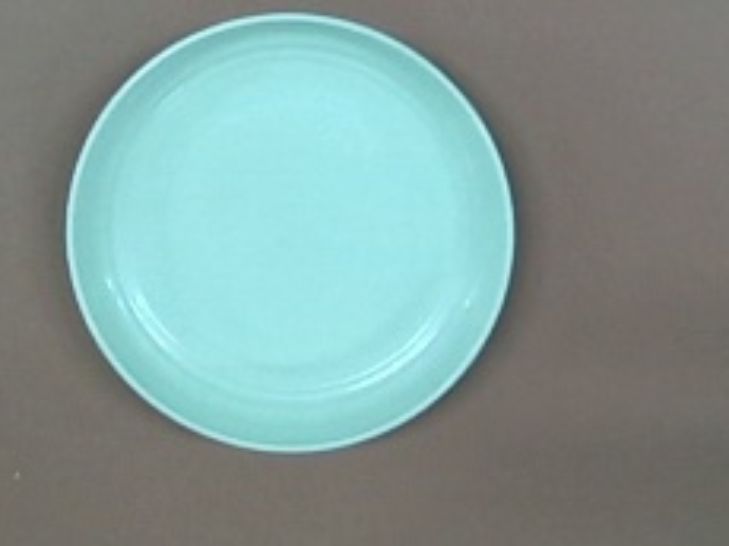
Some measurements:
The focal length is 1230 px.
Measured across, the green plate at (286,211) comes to 197 mm.
